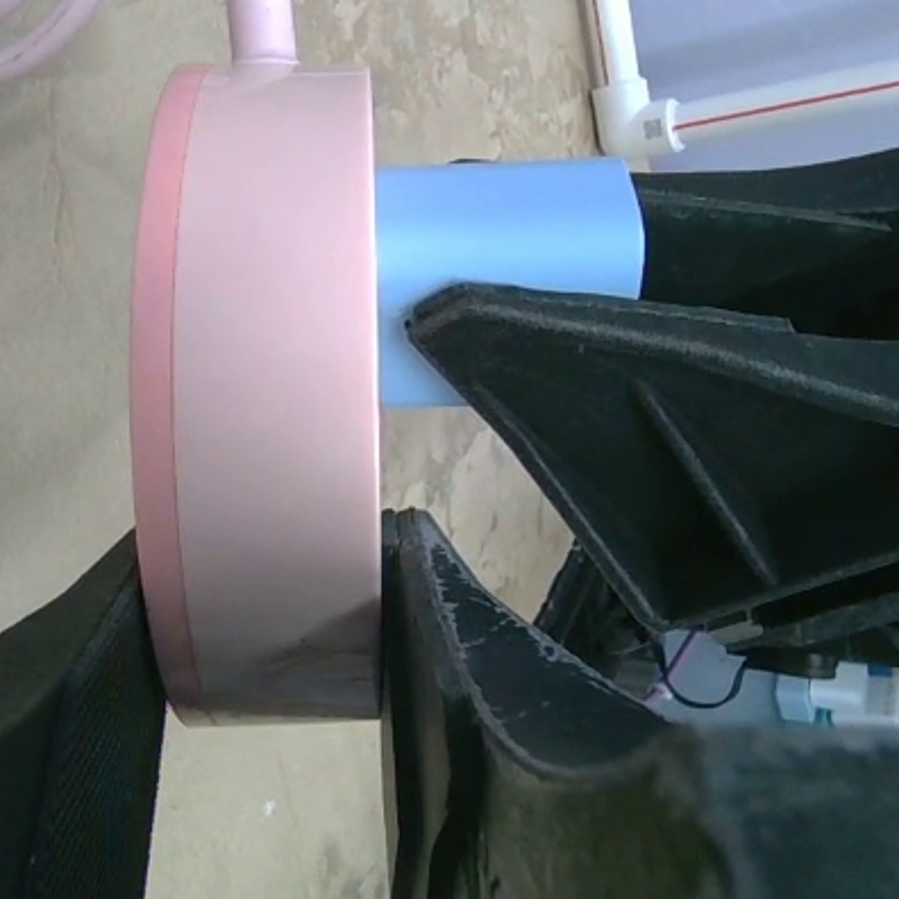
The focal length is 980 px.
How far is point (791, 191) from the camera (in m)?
0.180
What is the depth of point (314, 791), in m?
0.363
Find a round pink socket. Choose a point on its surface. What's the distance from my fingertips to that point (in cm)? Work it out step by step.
Where the fingertips would meet: pixel (291, 523), depth: about 14.8 cm
Round pink socket: pixel (253, 343), depth: about 10.7 cm
Ahead = object depth - fingertip depth = 10.7 - 14.8 = -4.1 cm
Right of the fingertips: about -0.2 cm
Down from the fingertips: about -2.6 cm
Distance = sqrt(ahead^2 + right^2 + down^2) = sqrt((-4.1)^2 + (-0.2)^2 + (-2.6)^2) = 4.9 cm
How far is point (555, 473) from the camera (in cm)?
16.8
